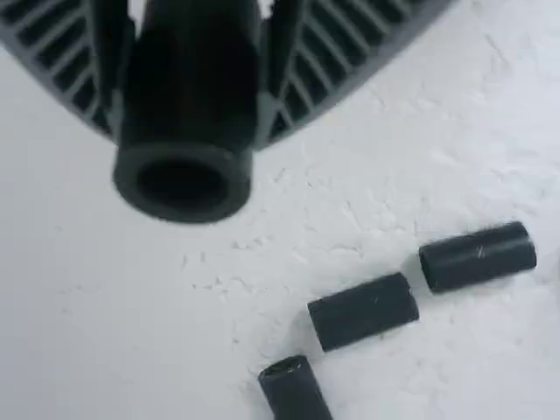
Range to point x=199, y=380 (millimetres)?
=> 263 millimetres
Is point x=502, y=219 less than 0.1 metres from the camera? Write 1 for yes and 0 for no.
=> 0
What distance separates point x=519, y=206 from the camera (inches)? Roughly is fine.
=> 10 inches
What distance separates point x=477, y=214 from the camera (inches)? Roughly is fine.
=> 10 inches
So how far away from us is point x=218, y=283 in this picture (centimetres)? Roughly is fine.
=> 27 centimetres
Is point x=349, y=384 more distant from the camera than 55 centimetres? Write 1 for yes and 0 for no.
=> 0
